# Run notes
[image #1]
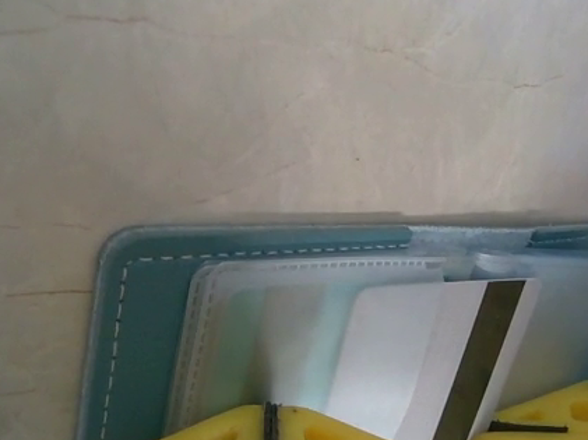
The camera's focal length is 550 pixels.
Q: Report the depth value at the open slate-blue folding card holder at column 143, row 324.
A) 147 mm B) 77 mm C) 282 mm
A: B
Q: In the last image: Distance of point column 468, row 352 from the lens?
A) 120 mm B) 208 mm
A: A
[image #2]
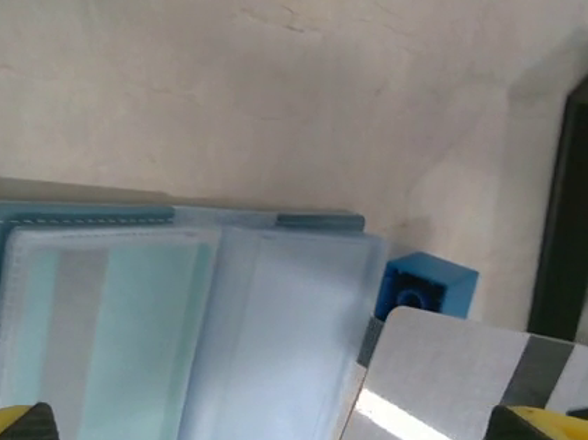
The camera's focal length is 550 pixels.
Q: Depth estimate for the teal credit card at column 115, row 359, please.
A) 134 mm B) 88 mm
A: A
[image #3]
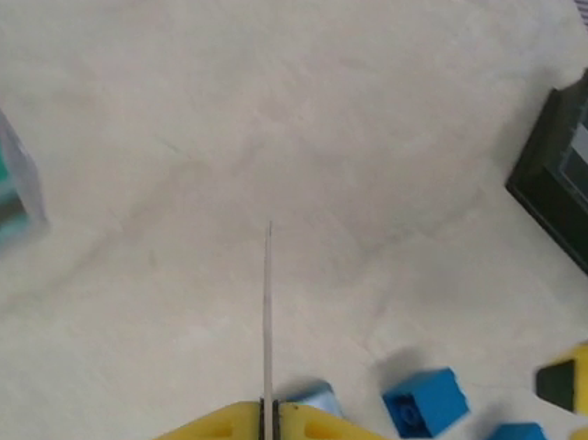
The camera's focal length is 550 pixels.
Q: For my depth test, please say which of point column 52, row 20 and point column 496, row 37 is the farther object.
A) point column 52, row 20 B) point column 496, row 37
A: B
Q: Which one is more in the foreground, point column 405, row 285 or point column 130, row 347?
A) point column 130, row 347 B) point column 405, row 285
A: A
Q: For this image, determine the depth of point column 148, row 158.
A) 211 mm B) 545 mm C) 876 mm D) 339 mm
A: D
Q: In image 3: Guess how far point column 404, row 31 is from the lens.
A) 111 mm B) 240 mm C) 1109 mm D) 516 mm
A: D
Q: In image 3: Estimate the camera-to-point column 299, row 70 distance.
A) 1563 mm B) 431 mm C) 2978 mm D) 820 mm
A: B
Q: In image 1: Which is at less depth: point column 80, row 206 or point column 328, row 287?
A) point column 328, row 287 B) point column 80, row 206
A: B
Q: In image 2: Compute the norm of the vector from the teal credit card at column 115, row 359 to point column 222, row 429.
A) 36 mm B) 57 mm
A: B
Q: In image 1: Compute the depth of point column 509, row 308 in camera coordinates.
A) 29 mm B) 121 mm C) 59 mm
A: B
